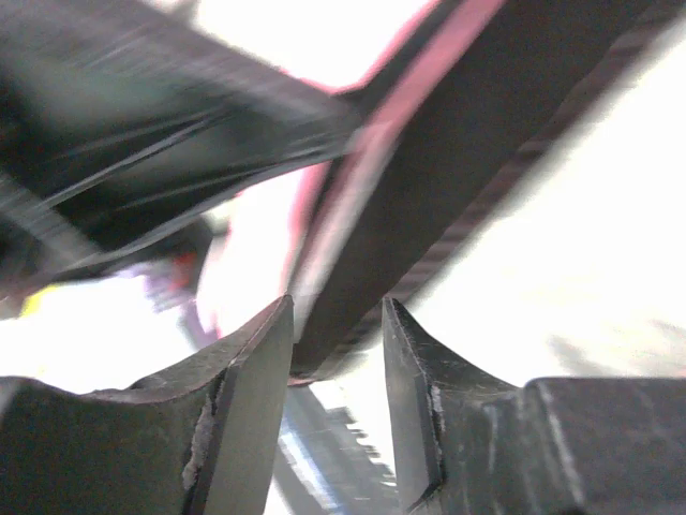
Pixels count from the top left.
Is the point at (459, 273) in excess of 46 centimeters from the lens?
Answer:
no
What's the distance from my viewpoint to the point at (203, 37), in cm?
Answer:
about 9.9 centimeters
How far from the point at (459, 273) is the point at (256, 245), in cm?
Answer:
about 10.4 centimeters
Kindly provide the distance between the point at (203, 37) and the point at (238, 374). [cm]
Answer:
about 7.8 centimeters
Tell me if the point at (47, 330) is beyond 50 centimeters from the camera.
Answer:
yes
Give the depth of the point at (256, 245) relative to the camera. [cm]
Answer:
about 21.5 centimeters
